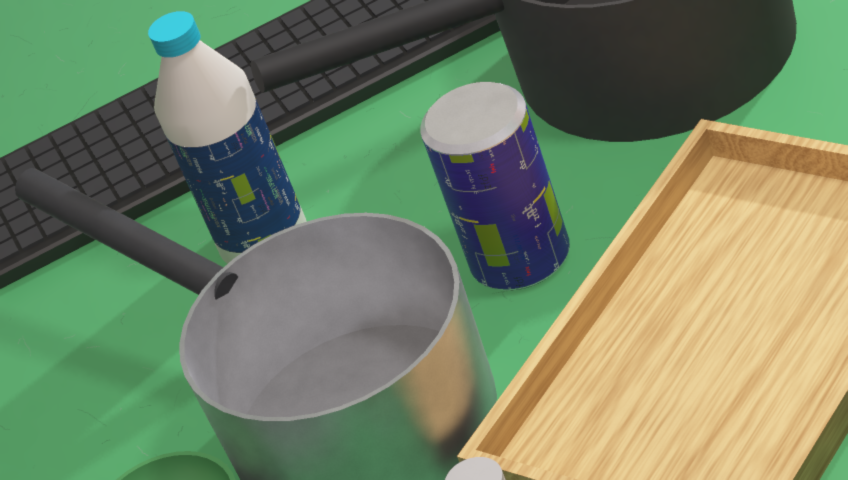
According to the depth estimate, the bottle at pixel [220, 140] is 1.47 m from the camera.
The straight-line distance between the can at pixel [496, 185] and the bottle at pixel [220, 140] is 0.19 m.
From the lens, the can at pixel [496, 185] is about 1.39 m away.
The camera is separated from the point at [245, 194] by 1.50 m.
